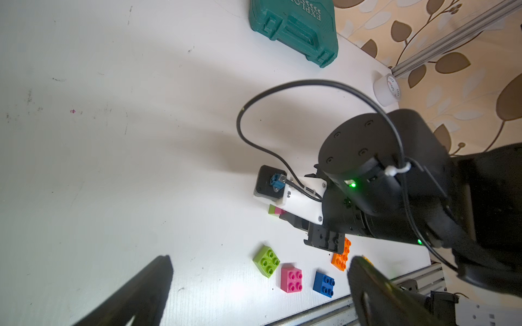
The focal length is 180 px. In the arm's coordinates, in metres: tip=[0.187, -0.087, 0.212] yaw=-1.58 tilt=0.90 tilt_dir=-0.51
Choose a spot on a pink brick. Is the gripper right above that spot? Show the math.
Pink brick: pixel (291, 273)
Going straight down, the gripper lands at: (186, 237)
Gap right in the picture ≈ 0.173 m
Gap up in the picture ≈ -0.060 m
Picture right, in the arm's axes = (cos(yaw), sin(yaw)) = (cos(-1.58), sin(-1.58)) = (-0.009, -1.000)
Picture up, in the arm's axes = (-sin(yaw), cos(yaw)) = (1.000, -0.009)
Move = gap right × picture right + gap up × picture up = 0.173 × (-0.009, -1.000) + (-0.060) × (1.000, -0.009) = (-0.062, -0.172) m
Target = tip + move = (0.187, -0.087) + (-0.062, -0.172) = (0.125, -0.259) m
Length of the move = √((-0.062)² + (-0.172)²) = 0.183 m
Lined up (within 0.02 m)? 0.183 ≥ 0.02, so no
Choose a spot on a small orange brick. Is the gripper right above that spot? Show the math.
Small orange brick: pixel (339, 259)
Going straight down, the gripper lands at: (186, 237)
Gap right in the picture ≈ 0.309 m
Gap up in the picture ≈ -0.053 m
Picture right, in the arm's axes = (cos(yaw), sin(yaw)) = (cos(-1.58), sin(-1.58)) = (-0.009, -1.000)
Picture up, in the arm's axes = (-sin(yaw), cos(yaw)) = (1.000, -0.009)
Move = gap right × picture right + gap up × picture up = 0.309 × (-0.009, -1.000) + (-0.053) × (1.000, -0.009) = (-0.056, -0.309) m
Target = tip + move = (0.187, -0.087) + (-0.056, -0.309) = (0.131, -0.396) m
Length of the move = √((-0.056)² + (-0.309)²) = 0.314 m
Lined up (within 0.02 m)? 0.314 ≥ 0.02, so no
